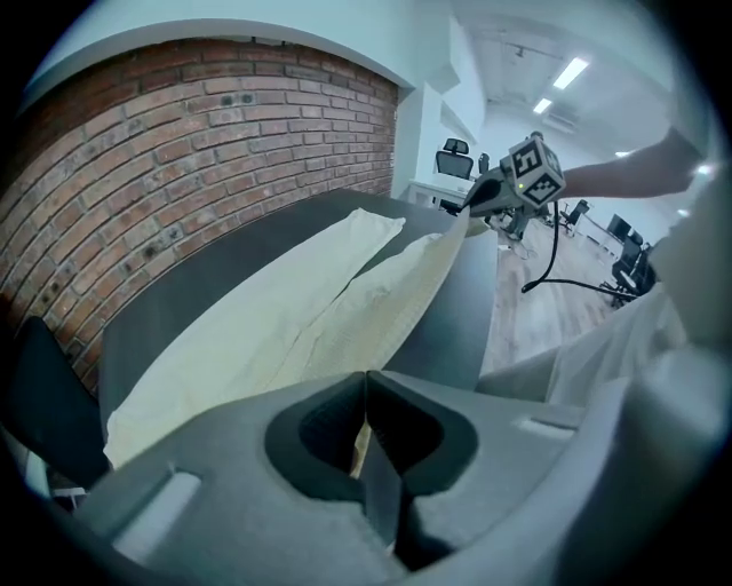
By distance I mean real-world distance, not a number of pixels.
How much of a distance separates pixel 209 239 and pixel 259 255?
274 millimetres

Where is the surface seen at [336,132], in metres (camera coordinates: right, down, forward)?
(-0.141, -0.774, 0.678)

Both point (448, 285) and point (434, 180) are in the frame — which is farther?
point (434, 180)

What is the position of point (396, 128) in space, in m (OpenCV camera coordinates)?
(0.229, -1.185, 1.002)

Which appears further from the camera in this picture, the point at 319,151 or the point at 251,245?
the point at 319,151

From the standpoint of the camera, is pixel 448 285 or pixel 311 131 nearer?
pixel 448 285

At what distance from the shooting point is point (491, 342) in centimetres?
105.7

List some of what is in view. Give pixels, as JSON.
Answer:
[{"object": "brick wall", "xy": [206, 148]}]

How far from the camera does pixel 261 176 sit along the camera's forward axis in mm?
526

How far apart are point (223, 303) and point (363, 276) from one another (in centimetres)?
29.6

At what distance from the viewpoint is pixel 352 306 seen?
0.302m

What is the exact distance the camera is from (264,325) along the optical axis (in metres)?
0.265

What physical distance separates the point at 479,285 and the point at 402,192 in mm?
1234

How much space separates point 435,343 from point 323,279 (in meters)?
0.241

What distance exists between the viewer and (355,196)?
76.2 centimetres

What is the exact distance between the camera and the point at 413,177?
1183 millimetres

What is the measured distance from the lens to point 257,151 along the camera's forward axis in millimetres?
465

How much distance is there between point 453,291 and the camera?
336 millimetres
